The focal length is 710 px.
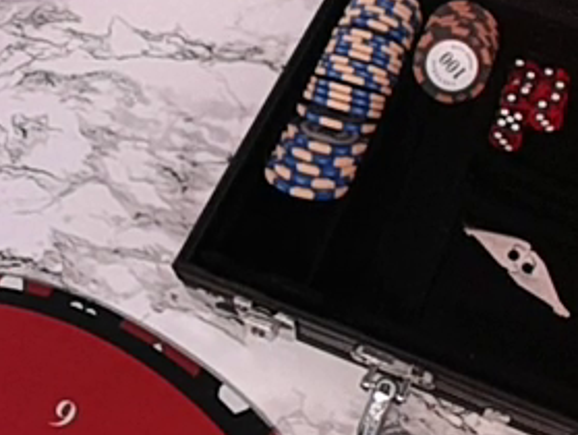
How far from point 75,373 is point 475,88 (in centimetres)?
24.1

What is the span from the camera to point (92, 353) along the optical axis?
313mm

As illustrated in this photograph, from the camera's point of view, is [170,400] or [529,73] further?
[529,73]

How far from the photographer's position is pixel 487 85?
359 mm

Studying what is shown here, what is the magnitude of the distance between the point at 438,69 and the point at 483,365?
15.8cm

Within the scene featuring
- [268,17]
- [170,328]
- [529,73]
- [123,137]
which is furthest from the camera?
[268,17]

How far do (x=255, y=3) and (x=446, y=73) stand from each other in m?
0.132

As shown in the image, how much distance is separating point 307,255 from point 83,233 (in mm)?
118

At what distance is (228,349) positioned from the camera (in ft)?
1.028

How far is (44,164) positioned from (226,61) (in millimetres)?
117

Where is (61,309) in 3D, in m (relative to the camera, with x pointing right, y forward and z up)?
(-0.108, 0.325, -0.043)

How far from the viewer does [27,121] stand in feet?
1.283

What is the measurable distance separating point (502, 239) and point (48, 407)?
221 millimetres

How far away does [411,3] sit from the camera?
35.9cm

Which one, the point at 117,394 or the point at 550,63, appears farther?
the point at 550,63

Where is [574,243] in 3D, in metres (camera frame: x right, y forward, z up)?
(0.134, 0.319, -0.010)

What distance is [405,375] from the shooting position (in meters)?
0.274

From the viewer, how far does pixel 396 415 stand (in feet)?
0.963

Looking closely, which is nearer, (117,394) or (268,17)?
(117,394)

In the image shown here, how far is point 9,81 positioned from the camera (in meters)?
0.409

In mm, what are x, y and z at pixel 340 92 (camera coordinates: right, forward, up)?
(25, 334, 59)

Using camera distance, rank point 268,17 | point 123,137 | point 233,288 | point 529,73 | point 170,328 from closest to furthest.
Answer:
point 233,288 → point 170,328 → point 529,73 → point 123,137 → point 268,17

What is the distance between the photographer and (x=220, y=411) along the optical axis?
0.296m
